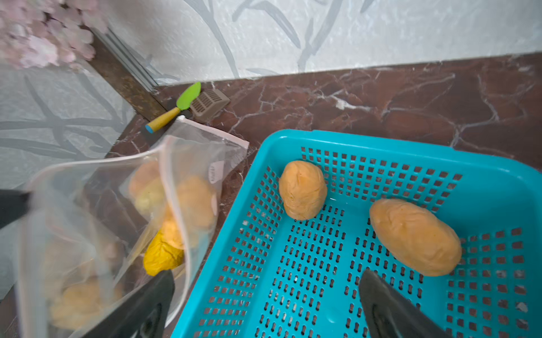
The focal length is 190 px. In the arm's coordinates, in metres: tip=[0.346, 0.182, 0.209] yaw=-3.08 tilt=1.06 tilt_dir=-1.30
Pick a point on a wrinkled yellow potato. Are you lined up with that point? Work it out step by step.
Wrinkled yellow potato: pixel (418, 238)
Going straight down, the gripper lands at: (315, 292)
Offset right in the image ≈ 0.116 m
Offset up in the image ≈ 0.043 m
Image right, in the arm's axes = (cos(yaw), sin(yaw)) = (cos(-3.08), sin(-3.08)) = (-0.998, -0.062)
Image up, in the arm's axes = (-sin(yaw), cos(yaw)) = (0.062, -0.998)
Move = offset right × image right + offset up × image up = 0.116 × (-0.998, -0.062) + 0.043 × (0.062, -0.998) = (-0.113, -0.050) m
Target = tip + move = (0.346, 0.182) + (-0.113, -0.050) = (0.233, 0.132) m
Distance to move = √((-0.113)² + (-0.050)²) = 0.124 m
Lined up (within 0.02 m)? 0.124 ≥ 0.02, so no
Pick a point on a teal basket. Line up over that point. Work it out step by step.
Teal basket: pixel (277, 282)
Going straight down, the gripper lands at: (315, 292)
Offset right in the image ≈ -0.052 m
Offset up in the image ≈ 0.012 m
Image right, in the arm's axes = (cos(yaw), sin(yaw)) = (cos(-3.08), sin(-3.08)) = (-0.998, -0.062)
Image up, in the arm's axes = (-sin(yaw), cos(yaw)) = (0.062, -0.998)
Move = offset right × image right + offset up × image up = -0.052 × (-0.998, -0.062) + 0.012 × (0.062, -0.998) = (0.053, -0.009) m
Target = tip + move = (0.346, 0.182) + (0.053, -0.009) = (0.399, 0.173) m
Distance to move = √(0.053² + (-0.009)²) = 0.054 m
Lined up already (within 0.02 m)? 0.054 ≥ 0.02, so no
